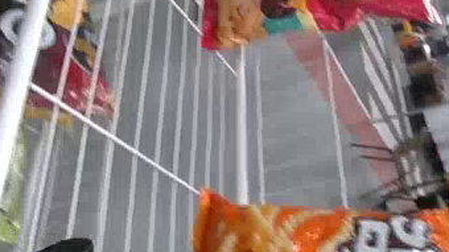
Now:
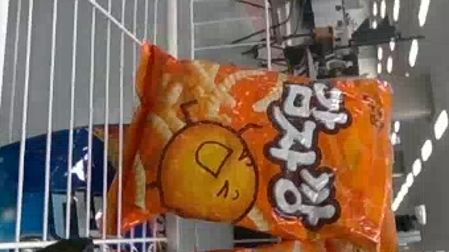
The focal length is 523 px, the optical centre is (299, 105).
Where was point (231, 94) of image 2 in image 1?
[292, 238]
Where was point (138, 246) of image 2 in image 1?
out of view
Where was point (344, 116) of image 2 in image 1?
out of view
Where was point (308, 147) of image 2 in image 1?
out of view
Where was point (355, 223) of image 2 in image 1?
out of view
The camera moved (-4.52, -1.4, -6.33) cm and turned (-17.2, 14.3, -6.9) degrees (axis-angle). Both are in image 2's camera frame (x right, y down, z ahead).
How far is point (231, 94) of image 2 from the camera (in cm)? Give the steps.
In image 1: (292, 238)
Lens distortion: small
Corrected for the turn = (292, 238) rotated by (17.2, -14.3, 6.9) degrees = (153, 70)
Parallax in x = 153 - 231 = -78 px
Pixels from centre = 153 - 299 = -146 px
Depth = (focal length * move right - pixels from centre * move ahead) / parallax = (523 * (-4.52) - (-146) * (-6.33)) / (-78) = (-2363.96 - 924.18) / (-78) = -3288.14 / (-78) = 42.2 cm
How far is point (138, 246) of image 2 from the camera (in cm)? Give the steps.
In image 1: out of view, so can't triangulate
Depth ≈ 41.8 cm
